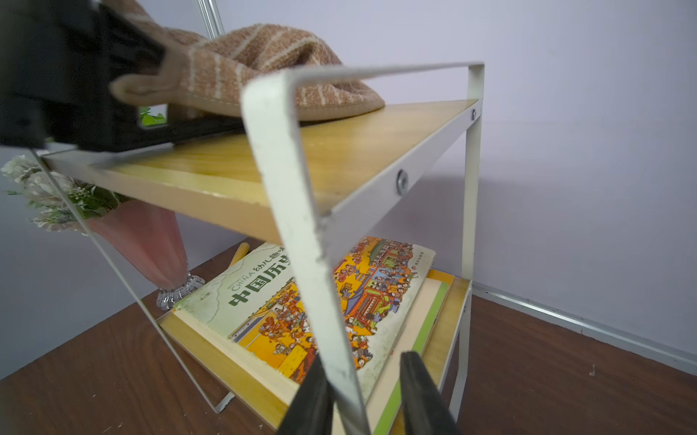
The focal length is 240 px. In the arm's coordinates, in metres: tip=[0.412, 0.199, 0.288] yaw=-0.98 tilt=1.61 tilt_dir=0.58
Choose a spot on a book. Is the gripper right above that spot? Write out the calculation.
Book: at (245, 311)
Spot straight below the gripper: (353, 355)
Error right in the picture ≈ -0.125 m
Error up in the picture ≈ 0.130 m
Picture right, in the arm's axes = (cos(yaw), sin(yaw)) = (cos(-0.98), sin(-0.98)) = (0.557, -0.830)
Picture up, in the arm's axes = (-sin(yaw), cos(yaw)) = (0.830, 0.557)
Move = error right × picture right + error up × picture up = -0.125 × (0.557, -0.830) + 0.130 × (0.830, 0.557) = (0.038, 0.176) m
Target = tip + move = (0.412, 0.199) + (0.038, 0.176) = (0.450, 0.375) m
Distance to move = √(0.038² + 0.176²) = 0.180 m
Lined up (within 0.02 m)? 0.180 ≥ 0.02, so no
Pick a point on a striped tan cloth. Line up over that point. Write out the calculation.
Striped tan cloth: at (204, 73)
Spot straight below the gripper: (353, 355)
Error right in the picture ≈ -0.079 m
Error up in the picture ≈ 0.098 m
Picture right, in the arm's axes = (cos(yaw), sin(yaw)) = (cos(-0.98), sin(-0.98)) = (0.557, -0.830)
Picture up, in the arm's axes = (-sin(yaw), cos(yaw)) = (0.830, 0.557)
Move = error right × picture right + error up × picture up = -0.079 × (0.557, -0.830) + 0.098 × (0.830, 0.557) = (0.037, 0.120) m
Target = tip + move = (0.412, 0.199) + (0.037, 0.120) = (0.449, 0.319) m
Distance to move = √(0.037² + 0.120²) = 0.126 m
Lined up already (within 0.02 m)? 0.126 ≥ 0.02, so no
